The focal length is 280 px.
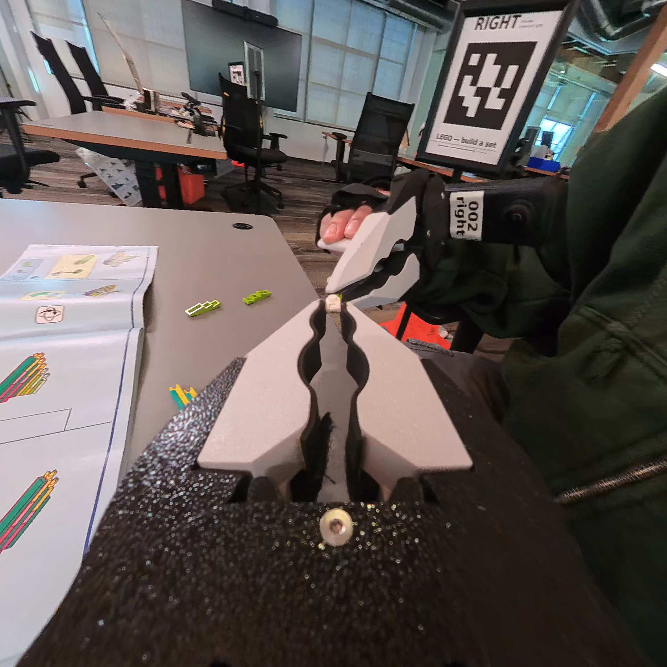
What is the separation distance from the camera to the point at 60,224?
38.5 centimetres

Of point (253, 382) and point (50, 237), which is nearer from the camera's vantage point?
point (253, 382)

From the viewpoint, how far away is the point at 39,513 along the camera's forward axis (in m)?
0.131

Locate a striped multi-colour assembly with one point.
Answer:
[182,395]

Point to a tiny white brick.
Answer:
(332,304)

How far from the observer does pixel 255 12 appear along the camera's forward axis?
3.983 m

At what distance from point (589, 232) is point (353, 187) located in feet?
0.737

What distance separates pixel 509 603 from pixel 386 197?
204mm

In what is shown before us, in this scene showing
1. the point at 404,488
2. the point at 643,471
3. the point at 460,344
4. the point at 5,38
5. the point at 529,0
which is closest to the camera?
the point at 404,488

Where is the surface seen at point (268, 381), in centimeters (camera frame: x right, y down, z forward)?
(-2.0, 1.5, 8.6)

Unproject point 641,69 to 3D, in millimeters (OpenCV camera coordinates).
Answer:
(3379, -2902, 3074)

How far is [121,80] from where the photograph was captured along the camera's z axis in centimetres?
498.4

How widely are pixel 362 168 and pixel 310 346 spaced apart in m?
2.912

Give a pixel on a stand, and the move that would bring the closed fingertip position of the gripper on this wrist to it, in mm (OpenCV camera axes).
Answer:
[487,86], offset (358, -558, 498)

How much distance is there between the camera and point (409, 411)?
0.252 ft

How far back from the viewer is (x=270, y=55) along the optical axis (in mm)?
4360

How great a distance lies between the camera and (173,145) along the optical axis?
1284mm

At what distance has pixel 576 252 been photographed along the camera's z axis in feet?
0.883

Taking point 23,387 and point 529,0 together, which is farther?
point 529,0

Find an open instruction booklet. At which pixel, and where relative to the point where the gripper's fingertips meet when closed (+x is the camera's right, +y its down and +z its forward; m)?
[72, 361], offset (-0.184, 0.035, 0.044)

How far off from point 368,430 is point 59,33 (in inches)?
309.89
